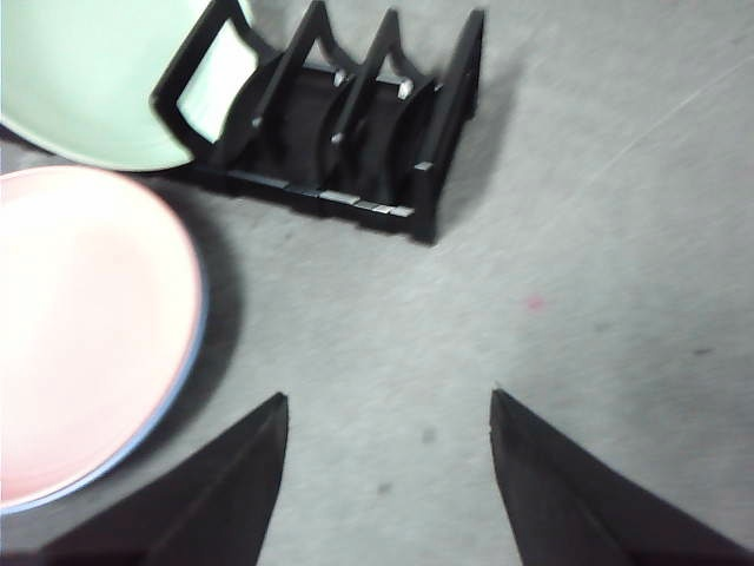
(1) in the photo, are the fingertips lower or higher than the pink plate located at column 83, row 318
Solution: In the photo, the fingertips appear lower than the pink plate located at column 83, row 318.
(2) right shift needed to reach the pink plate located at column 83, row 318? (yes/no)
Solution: no
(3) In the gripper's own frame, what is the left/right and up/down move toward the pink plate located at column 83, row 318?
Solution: Go 7.3 inches left and 2.6 inches down.
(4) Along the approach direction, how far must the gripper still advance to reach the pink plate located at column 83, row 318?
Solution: 7.5 inches along the approach axis.
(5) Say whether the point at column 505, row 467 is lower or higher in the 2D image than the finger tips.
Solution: In the 2D image, the point at column 505, row 467 appears lower than the finger tips.
